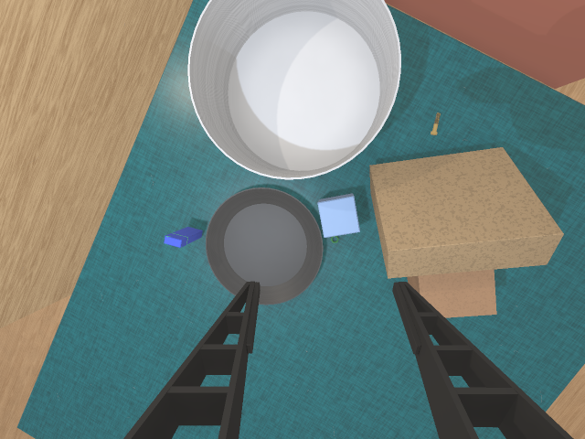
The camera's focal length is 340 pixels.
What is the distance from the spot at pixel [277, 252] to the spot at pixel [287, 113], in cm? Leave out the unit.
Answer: 18.5
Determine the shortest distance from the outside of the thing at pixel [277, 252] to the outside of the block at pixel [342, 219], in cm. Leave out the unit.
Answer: 0.5
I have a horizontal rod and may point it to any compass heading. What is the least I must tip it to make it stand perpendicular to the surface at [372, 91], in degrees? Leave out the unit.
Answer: 90
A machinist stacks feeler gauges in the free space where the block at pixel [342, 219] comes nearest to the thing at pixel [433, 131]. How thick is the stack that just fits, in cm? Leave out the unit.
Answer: 11.8
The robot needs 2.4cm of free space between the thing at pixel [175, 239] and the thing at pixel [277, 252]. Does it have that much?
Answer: No
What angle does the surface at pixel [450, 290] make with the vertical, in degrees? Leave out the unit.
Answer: 90
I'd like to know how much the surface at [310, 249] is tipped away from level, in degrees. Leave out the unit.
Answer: 25
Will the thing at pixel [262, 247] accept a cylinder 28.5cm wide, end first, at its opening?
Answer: No
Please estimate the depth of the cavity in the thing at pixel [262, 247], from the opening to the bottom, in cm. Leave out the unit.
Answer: 1.2
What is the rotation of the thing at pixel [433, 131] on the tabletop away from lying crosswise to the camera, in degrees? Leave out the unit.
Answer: 80
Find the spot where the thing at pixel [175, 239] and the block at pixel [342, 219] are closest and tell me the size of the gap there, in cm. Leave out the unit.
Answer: 17.0
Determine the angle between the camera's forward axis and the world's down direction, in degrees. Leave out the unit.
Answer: 12
